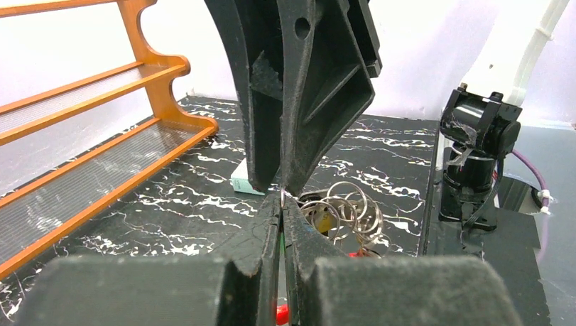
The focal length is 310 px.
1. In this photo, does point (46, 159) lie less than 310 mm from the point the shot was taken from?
No.
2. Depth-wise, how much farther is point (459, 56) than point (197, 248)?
Approximately 227 mm.
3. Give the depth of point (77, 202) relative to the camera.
Approximately 510 mm.
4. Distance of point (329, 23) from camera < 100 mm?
No.
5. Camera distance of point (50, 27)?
Approximately 587 mm.
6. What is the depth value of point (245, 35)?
Approximately 158 mm.
